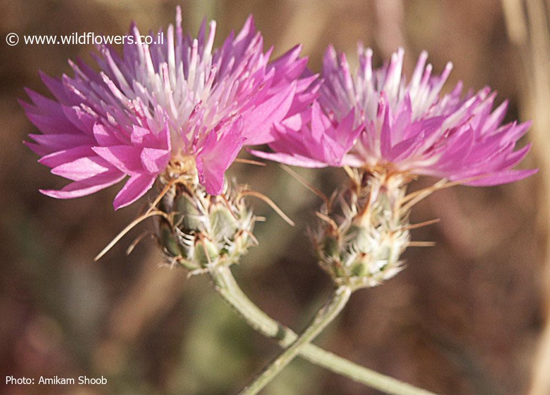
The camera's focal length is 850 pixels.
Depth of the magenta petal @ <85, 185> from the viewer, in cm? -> 11.4 centimetres
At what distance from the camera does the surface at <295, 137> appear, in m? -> 0.121 metres
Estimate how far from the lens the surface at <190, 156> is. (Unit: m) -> 0.118 metres
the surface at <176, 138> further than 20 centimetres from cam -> No
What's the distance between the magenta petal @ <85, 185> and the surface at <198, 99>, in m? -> 0.019 metres
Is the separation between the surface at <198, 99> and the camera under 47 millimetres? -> No
